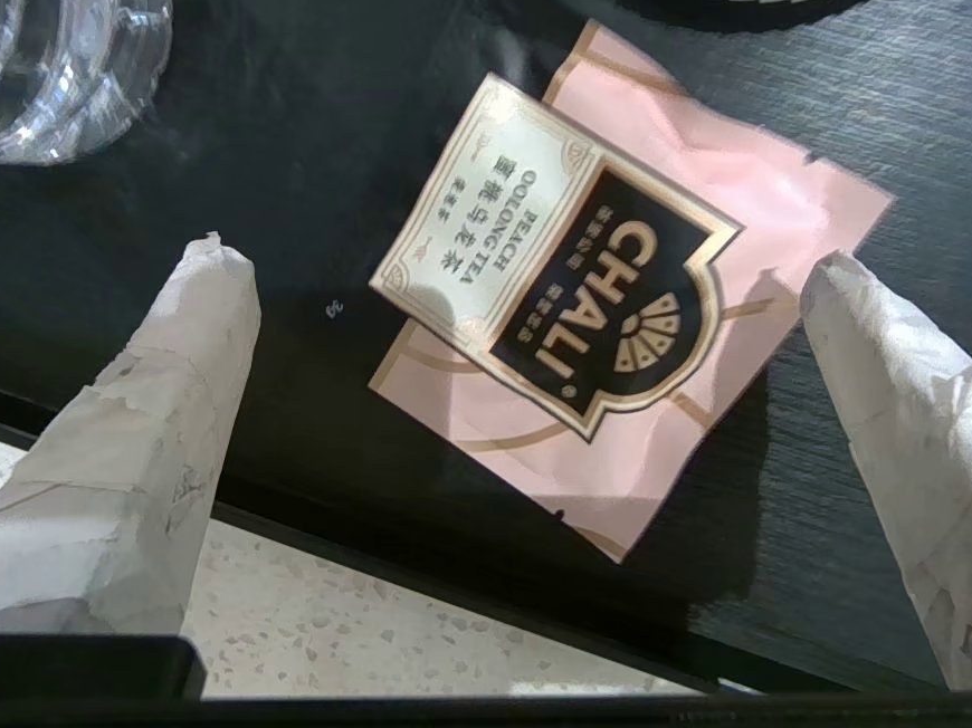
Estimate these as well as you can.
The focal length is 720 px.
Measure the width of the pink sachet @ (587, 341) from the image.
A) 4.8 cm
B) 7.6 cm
B
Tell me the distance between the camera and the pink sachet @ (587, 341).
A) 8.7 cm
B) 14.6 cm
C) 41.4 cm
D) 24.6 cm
B
